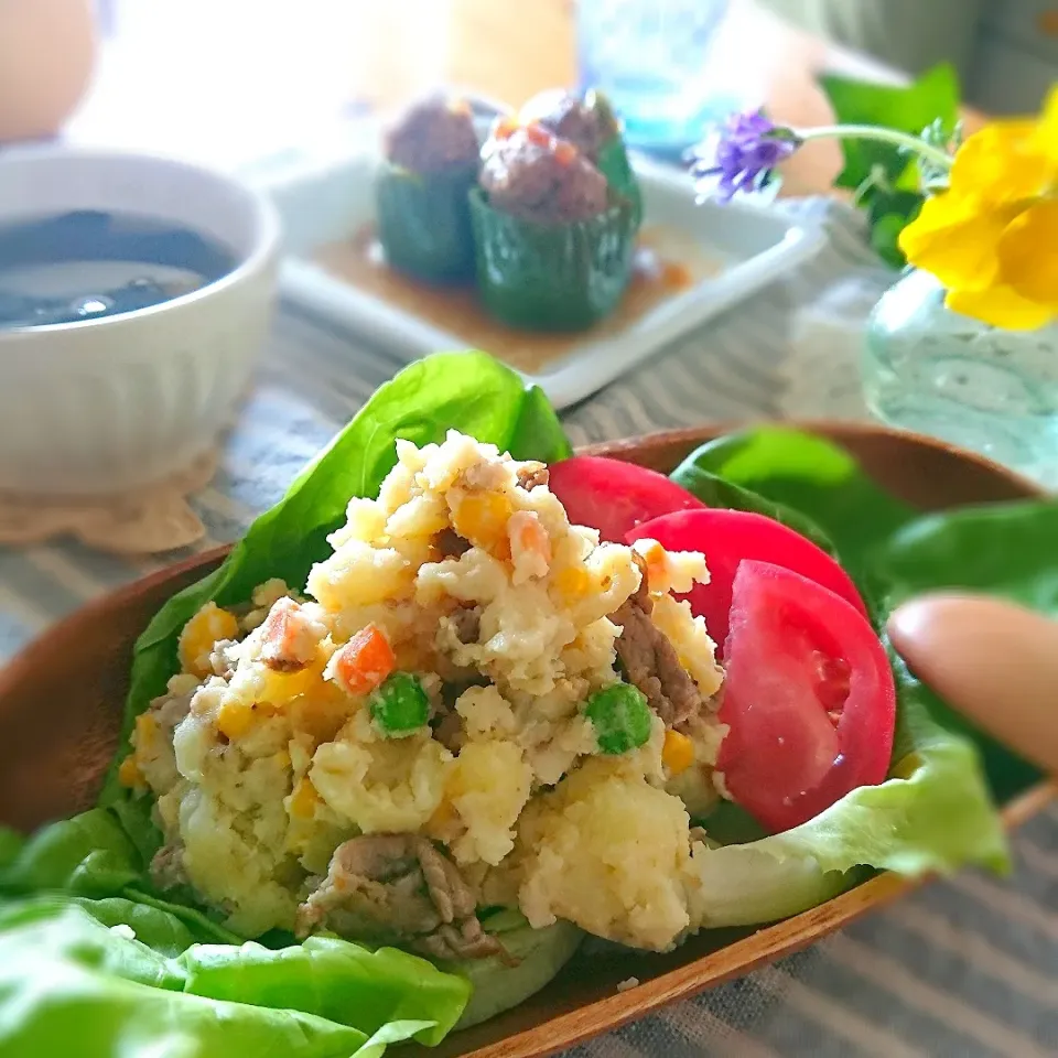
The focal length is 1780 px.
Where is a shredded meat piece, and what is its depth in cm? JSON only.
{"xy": [398, 898], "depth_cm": 34.9}
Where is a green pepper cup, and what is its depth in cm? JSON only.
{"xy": [553, 265], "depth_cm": 54.0}
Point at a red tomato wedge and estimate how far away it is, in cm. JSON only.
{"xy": [800, 698], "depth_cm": 37.1}
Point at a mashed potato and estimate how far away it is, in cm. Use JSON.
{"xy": [445, 711], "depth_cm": 36.1}
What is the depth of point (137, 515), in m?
0.454
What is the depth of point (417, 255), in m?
0.581
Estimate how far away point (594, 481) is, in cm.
40.6
